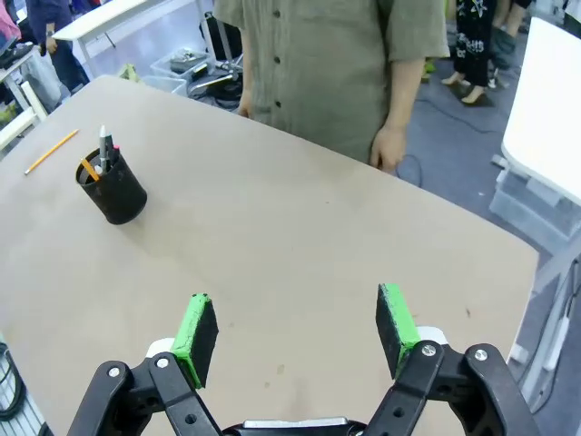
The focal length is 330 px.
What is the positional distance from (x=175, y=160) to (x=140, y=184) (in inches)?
3.36

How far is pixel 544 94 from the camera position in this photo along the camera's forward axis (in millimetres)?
582

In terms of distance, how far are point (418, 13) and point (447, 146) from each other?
4.773 feet

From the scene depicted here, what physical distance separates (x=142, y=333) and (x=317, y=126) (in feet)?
1.681

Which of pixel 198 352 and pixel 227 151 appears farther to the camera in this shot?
pixel 227 151

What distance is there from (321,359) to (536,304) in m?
1.350

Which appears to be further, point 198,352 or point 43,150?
point 43,150

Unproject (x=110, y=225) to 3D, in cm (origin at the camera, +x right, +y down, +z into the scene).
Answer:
(-29.1, -0.1, 47.8)

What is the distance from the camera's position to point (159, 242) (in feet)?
1.470

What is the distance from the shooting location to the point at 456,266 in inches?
14.88

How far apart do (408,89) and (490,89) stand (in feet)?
6.845

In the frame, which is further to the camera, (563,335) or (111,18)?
(111,18)

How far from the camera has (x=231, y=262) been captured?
0.417 metres

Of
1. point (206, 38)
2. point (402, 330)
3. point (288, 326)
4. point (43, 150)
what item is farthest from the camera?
point (206, 38)

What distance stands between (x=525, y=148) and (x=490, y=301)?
33.0 centimetres

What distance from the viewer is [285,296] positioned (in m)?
0.384

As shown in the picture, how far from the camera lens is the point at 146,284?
41.1 cm

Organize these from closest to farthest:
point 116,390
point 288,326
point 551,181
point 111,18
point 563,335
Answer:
1. point 116,390
2. point 288,326
3. point 551,181
4. point 563,335
5. point 111,18

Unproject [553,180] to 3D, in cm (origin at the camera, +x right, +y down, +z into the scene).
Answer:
(45.5, -8.0, 43.9)

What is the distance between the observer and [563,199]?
53.27 inches

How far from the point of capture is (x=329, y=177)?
0.482 metres

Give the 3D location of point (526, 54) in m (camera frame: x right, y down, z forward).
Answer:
(0.703, -0.515, 0.706)

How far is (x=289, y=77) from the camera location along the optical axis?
597 mm
